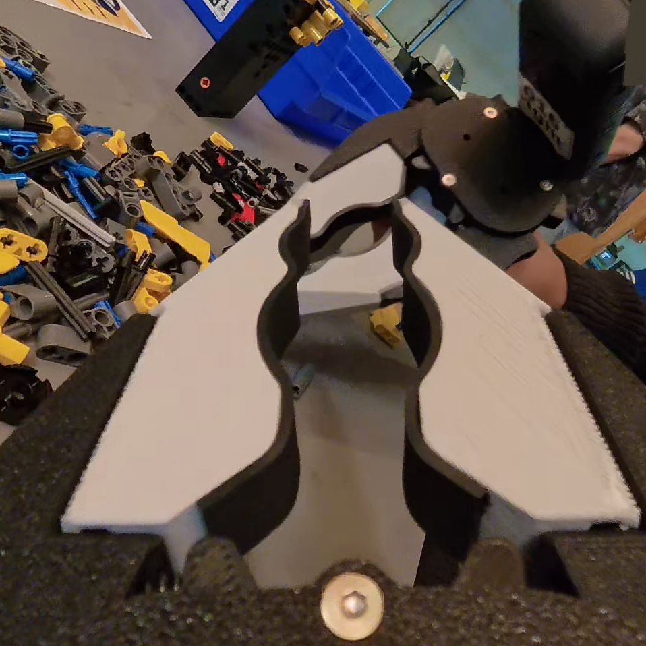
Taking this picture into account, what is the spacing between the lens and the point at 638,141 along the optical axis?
166.1 cm

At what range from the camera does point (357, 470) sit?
25.2 centimetres

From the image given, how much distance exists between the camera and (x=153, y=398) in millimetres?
82

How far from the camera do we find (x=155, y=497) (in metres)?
0.070

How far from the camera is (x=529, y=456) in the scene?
0.072 metres

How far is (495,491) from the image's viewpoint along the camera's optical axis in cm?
6.8

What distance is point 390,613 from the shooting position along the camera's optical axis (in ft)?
0.180

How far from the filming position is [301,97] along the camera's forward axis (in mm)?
475

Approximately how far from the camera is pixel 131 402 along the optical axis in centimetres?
8.2

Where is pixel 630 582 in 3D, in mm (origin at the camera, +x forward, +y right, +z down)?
(59, 33, 27)
